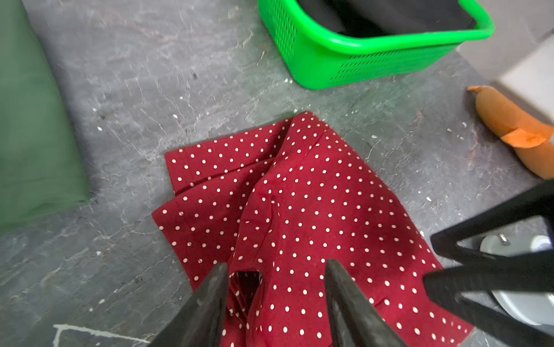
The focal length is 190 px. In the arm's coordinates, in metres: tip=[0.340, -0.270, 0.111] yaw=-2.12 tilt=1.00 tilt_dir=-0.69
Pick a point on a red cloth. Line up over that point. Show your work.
Red cloth: pixel (281, 203)
Where the gripper would land: (261, 278)
Offset right in the image ≈ 0.018 m
Offset up in the image ≈ 0.057 m
Image right, in the arm's axes = (cos(yaw), sin(yaw)) = (cos(-2.12), sin(-2.12)) = (-0.522, -0.853)
Image up, in the arm's axes = (-sin(yaw), cos(yaw)) = (0.853, -0.522)
Move = offset right · image right + offset up · image up = 0.018 · (-0.522, -0.853) + 0.057 · (0.853, -0.522) = (0.039, -0.045) m
New position = tip + move = (0.340, -0.270) + (0.039, -0.045) = (0.379, -0.315) m
Length of the move = √(0.039² + (-0.045)²) = 0.060 m
Lined up to begin with (within 0.02 m)? 0.060 ≥ 0.02, so no
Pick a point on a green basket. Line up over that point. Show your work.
Green basket: pixel (329, 59)
Where the gripper would land: (261, 278)
Offset right in the image ≈ 0.070 m
Offset up in the image ≈ 0.214 m
Image right, in the arm's axes = (cos(yaw), sin(yaw)) = (cos(-2.12), sin(-2.12)) = (-0.522, -0.853)
Image up, in the arm's axes = (-sin(yaw), cos(yaw)) = (0.853, -0.522)
Move = offset right · image right + offset up · image up = 0.070 · (-0.522, -0.853) + 0.214 · (0.853, -0.522) = (0.146, -0.171) m
New position = tip + move = (0.340, -0.270) + (0.146, -0.171) = (0.486, -0.441) m
Length of the move = √(0.146² + (-0.171)²) = 0.225 m
Lined up to begin with (within 0.02 m)? 0.225 ≥ 0.02, so no
